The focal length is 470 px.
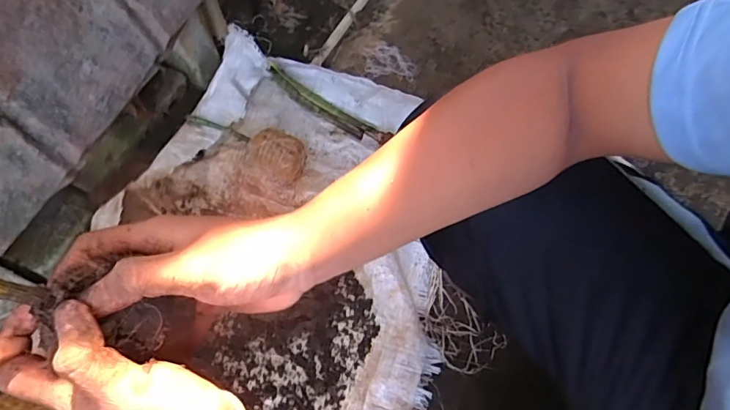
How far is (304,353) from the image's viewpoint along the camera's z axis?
0.726 m

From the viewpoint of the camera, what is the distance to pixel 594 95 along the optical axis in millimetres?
343

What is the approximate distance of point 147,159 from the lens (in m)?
0.853

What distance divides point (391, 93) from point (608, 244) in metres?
0.571

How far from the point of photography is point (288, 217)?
12.20 inches

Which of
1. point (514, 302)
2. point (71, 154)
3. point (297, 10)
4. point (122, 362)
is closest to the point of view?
point (122, 362)

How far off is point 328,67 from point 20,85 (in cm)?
57.5

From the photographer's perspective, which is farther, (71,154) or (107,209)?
(107,209)

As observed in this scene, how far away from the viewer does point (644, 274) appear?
0.441 metres

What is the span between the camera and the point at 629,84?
0.334m

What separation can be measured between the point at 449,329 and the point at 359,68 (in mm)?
546

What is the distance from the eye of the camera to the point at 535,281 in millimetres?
470

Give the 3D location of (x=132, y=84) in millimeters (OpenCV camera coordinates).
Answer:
(-307, -159, 620)

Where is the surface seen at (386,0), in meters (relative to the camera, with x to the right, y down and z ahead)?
(0.047, -0.450, 1.031)

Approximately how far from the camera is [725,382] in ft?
0.978

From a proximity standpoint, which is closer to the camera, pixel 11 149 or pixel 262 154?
pixel 11 149

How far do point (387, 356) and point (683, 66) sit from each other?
1.845 feet

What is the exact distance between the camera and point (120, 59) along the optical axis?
593mm

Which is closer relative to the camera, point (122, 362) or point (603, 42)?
point (122, 362)

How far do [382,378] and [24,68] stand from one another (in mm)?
591

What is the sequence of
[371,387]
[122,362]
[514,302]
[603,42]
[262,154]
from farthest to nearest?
[262,154] > [371,387] > [514,302] > [603,42] > [122,362]

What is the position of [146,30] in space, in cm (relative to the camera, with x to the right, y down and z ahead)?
(-28.4, -22.8, 61.2)

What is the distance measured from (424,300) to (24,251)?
2.061 ft
